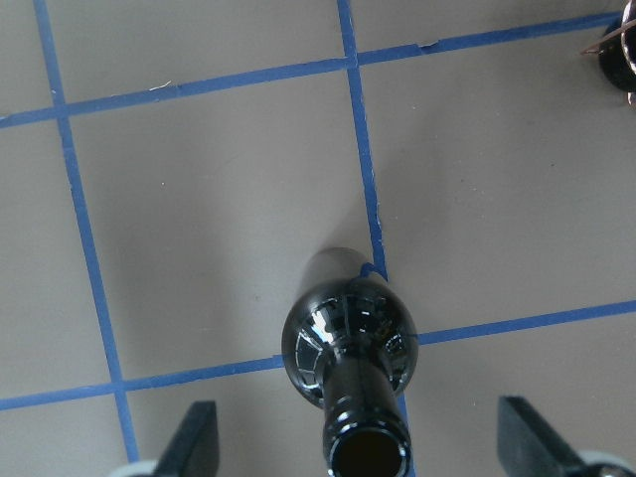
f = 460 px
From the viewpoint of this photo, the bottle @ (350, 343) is 0.212 m away.
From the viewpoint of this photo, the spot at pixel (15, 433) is 0.407 m away.
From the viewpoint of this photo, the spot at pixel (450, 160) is 0.379 m away.
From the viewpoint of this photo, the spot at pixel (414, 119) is 0.376 m away.
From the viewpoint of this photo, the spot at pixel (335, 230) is 0.386 m away.
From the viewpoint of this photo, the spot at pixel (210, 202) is 0.384 m away.
